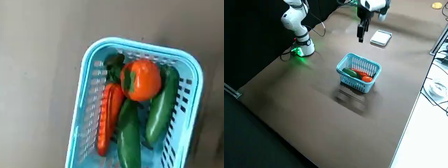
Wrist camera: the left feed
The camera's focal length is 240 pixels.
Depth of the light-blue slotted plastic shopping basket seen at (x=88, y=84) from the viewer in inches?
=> 16.3 inches
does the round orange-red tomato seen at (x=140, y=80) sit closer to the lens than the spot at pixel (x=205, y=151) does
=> yes
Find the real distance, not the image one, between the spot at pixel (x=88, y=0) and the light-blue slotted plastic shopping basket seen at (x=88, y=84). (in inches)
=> 8.7 inches
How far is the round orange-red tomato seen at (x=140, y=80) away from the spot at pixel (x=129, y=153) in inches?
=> 5.8 inches
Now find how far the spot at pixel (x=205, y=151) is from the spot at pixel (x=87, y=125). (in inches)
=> 11.1 inches
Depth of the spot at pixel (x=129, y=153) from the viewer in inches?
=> 18.8 inches
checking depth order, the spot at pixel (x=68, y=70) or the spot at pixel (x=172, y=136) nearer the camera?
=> the spot at pixel (x=172, y=136)
